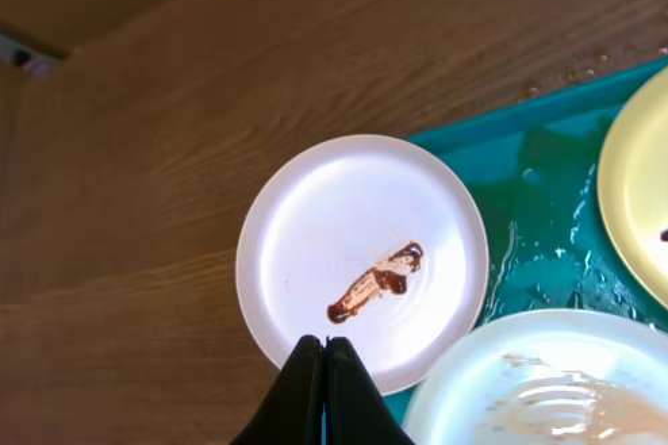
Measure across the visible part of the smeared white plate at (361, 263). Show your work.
True size ≈ 18.5 cm
Opposite edges: (241, 229), (485, 290)
Size in the image = √((485 - 241)² + (290 - 229)²) = 252 px
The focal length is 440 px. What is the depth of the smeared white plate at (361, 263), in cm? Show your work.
Depth = focal length · true size / size in the image = 440 · 18.5 / 252 = 32.3 cm
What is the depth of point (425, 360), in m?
0.283
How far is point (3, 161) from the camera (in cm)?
67.1
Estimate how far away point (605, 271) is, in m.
0.263
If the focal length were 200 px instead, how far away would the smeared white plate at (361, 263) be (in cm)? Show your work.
Depth = focal length · true size / size in the image = 200 · 18.5 / 252 = 14.7 cm
